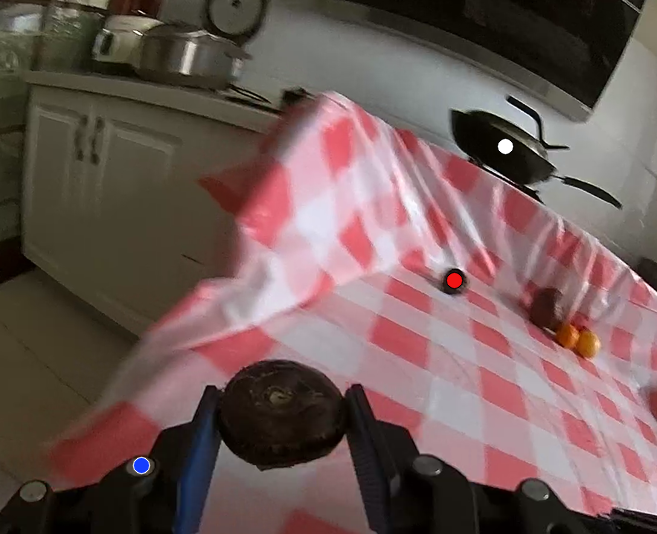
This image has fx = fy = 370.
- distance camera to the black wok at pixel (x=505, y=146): 735 mm
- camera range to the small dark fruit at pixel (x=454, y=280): 480 mm
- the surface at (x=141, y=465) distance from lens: 67 mm
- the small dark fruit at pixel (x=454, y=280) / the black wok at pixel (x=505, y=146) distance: 448 mm
